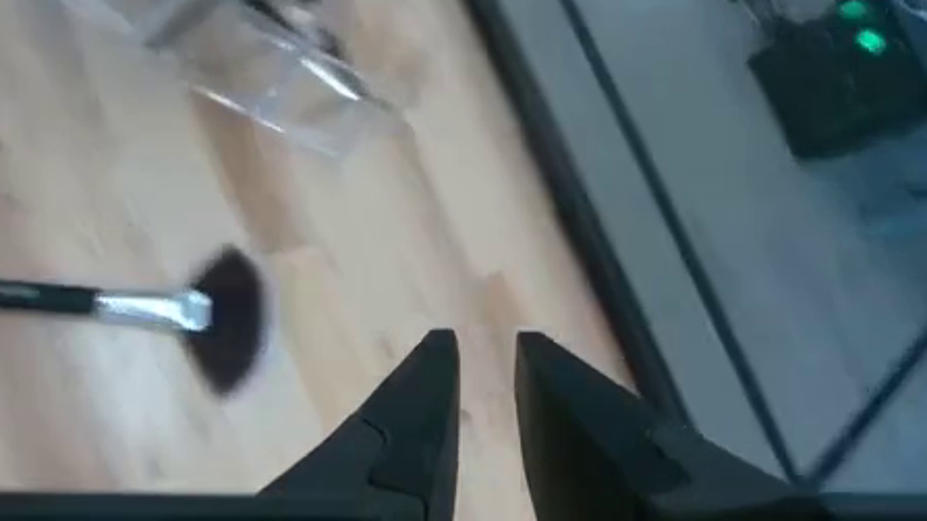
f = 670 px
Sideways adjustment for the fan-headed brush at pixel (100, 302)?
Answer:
left 152 mm
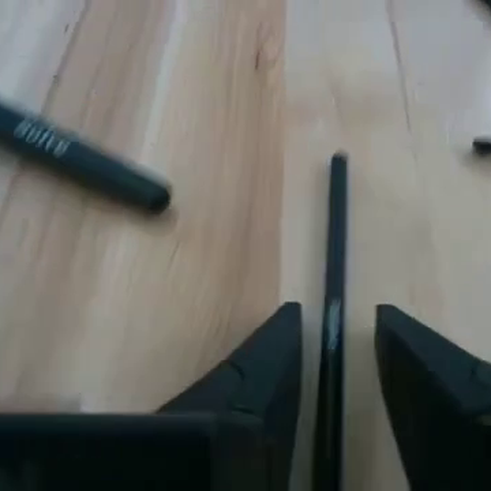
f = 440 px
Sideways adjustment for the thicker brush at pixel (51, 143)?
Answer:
left 74 mm
